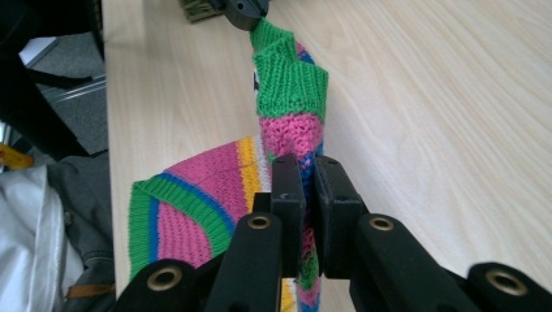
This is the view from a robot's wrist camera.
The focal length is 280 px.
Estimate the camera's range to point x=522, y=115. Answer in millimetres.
230 mm
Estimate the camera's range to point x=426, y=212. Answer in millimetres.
205 mm
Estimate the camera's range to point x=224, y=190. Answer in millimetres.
227 mm
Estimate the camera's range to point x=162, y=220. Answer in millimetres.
223 mm
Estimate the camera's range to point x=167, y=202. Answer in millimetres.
227 mm
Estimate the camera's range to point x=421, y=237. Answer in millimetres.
198 mm
